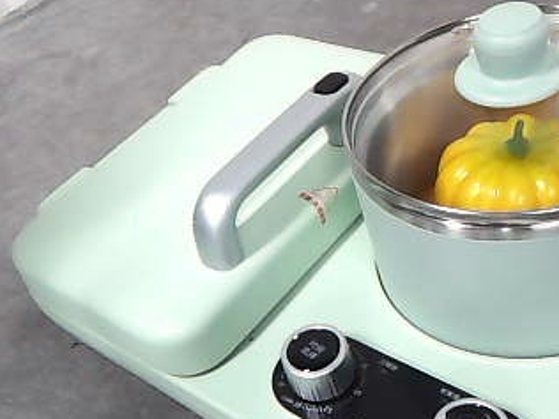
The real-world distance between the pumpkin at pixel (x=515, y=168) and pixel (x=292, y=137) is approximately 11.5 centimeters.
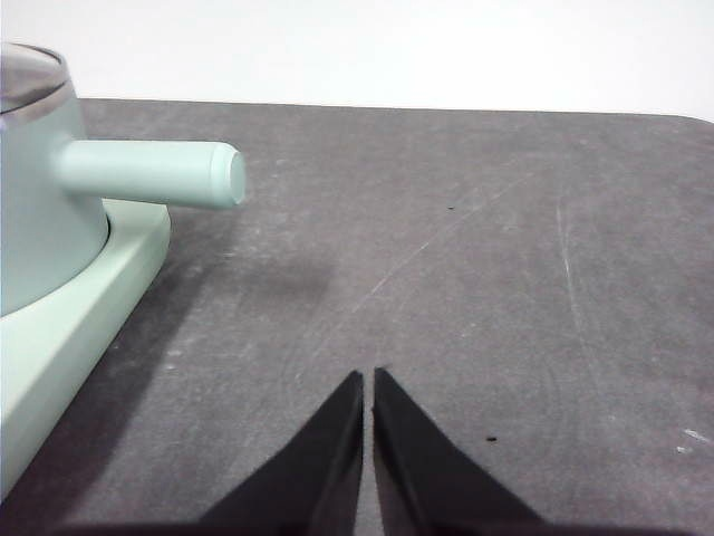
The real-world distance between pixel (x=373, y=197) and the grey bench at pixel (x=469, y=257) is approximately 12.3 centimeters.
